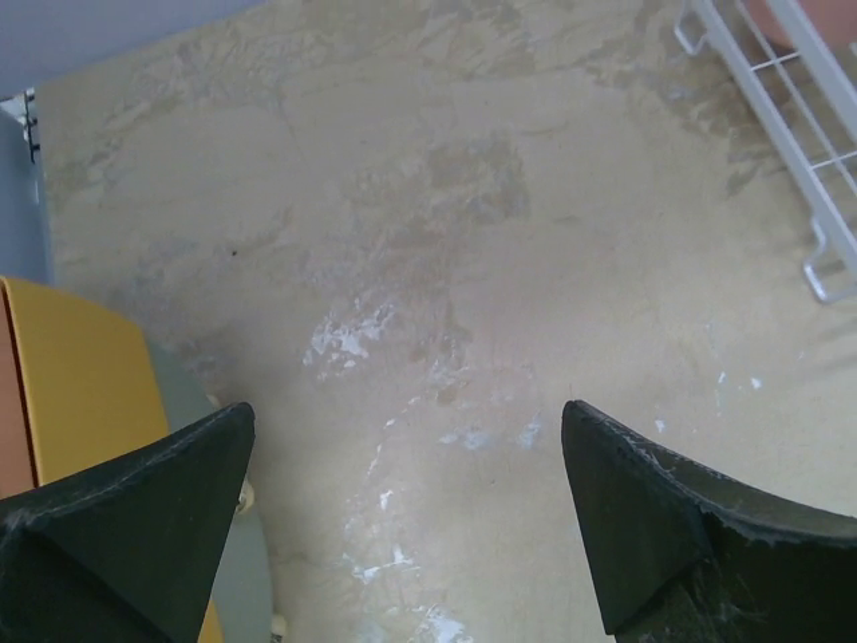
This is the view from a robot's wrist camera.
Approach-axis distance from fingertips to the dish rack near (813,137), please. 288 mm
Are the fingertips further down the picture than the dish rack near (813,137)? Yes
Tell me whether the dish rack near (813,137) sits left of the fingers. No
